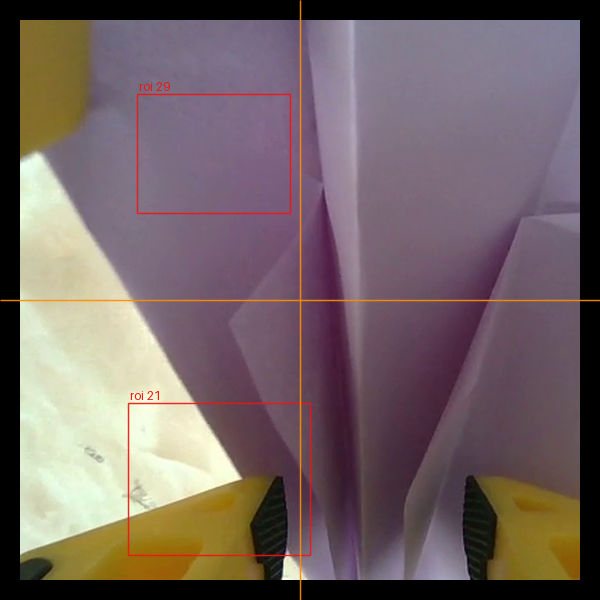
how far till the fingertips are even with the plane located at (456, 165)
0.8cm.
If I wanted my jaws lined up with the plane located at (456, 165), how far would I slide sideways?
Right 1.1cm.
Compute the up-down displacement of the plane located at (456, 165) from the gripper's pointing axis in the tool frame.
Up 5.6cm.
